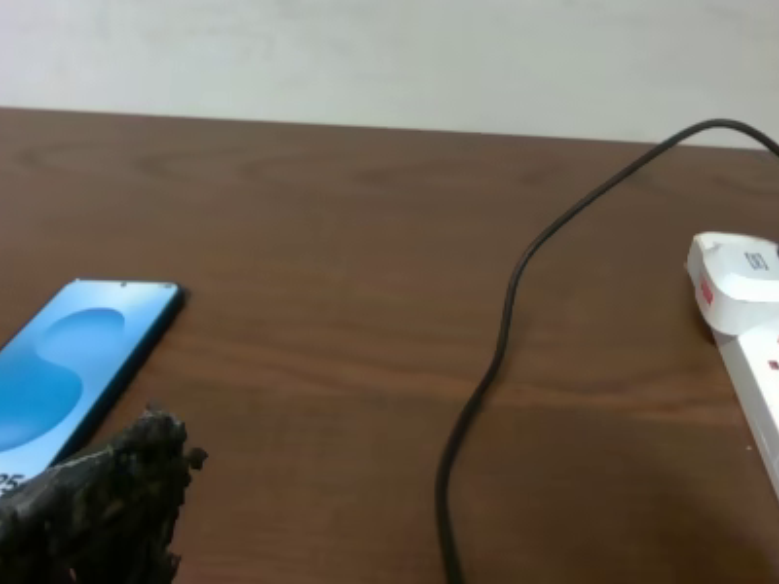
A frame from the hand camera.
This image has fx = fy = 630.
### Project the fingertip-to-phone vector onto the approach axis: how long is it? Round it.
~16 centimetres

### How far in front of the tool tip does the power strip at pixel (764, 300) sit along the approach axis, ignoring sideways offset? Round it.
~21 centimetres

### Determine the left-right offset of the power strip from the fingertips. Round it.
15 centimetres right

